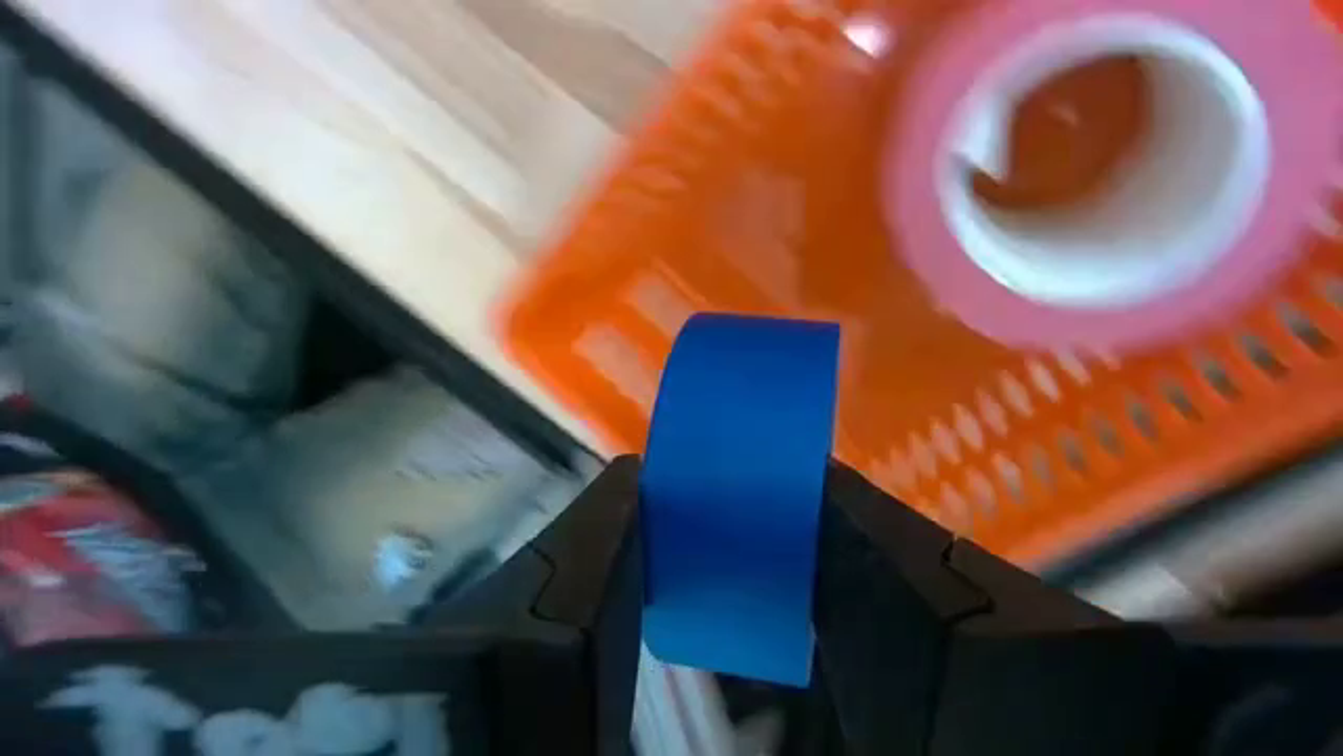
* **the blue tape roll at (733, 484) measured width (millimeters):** 24
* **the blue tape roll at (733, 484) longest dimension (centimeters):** 5.1
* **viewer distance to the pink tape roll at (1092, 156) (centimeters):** 14.2
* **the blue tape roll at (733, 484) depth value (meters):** 0.090
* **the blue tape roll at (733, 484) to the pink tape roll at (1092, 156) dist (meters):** 0.113
